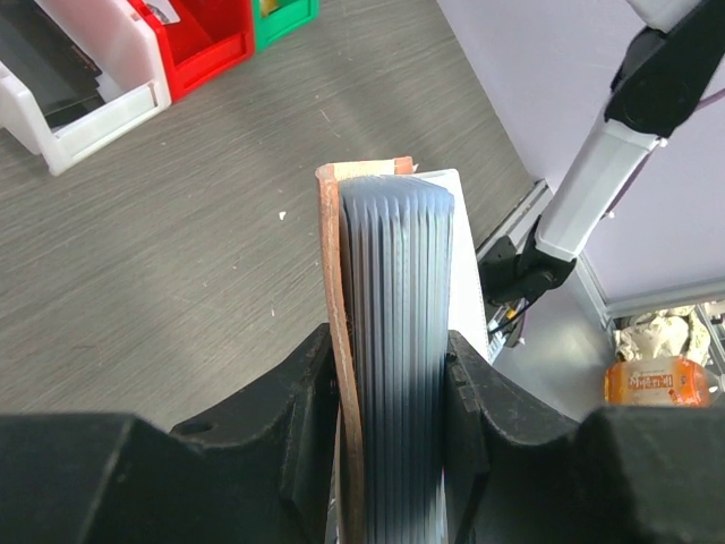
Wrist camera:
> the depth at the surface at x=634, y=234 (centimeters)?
The distance from the camera to the surface at x=634, y=234 is 85.2 centimetres.
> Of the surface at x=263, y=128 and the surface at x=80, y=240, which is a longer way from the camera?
Comparing how far the surface at x=263, y=128 and the surface at x=80, y=240 are from the camera, the farther is the surface at x=263, y=128.
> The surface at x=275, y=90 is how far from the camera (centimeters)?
As far as I can tell, the surface at x=275, y=90 is 56.2 centimetres from the camera.
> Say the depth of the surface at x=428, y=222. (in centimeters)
Relative to the camera, the surface at x=428, y=222 sits at a depth of 10.1 centimetres.
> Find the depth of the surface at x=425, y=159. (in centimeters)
The surface at x=425, y=159 lies at roughly 70.4 centimetres from the camera.
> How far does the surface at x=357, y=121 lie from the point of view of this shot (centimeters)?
The surface at x=357, y=121 is at a depth of 63.2 centimetres.
